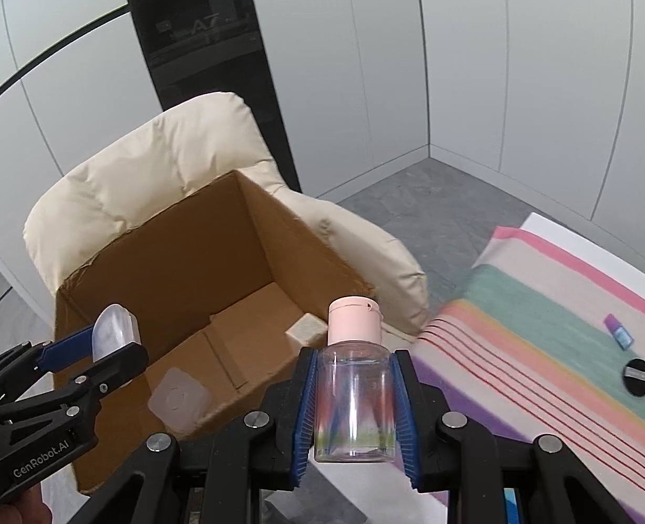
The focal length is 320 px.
nearest pick (the purple tube at <618, 331>, the surface at <131, 88>): purple tube at <618, 331>
range to the box at <202, 254> (centimeters): 43.8
the striped cloth at <585, 344> depth (from camera) (centimeters): 30.5
range the box at <202, 254> to the surface at <411, 332> (centimeters): 31.2
distance camera to the pink cap at <355, 322> (centimeters): 11.3
distance from the striped cloth at <585, 344> to the pink cap at <355, 322> (centimeters): 38.7
the surface at <622, 349> depth estimate (centimeters): 27.8
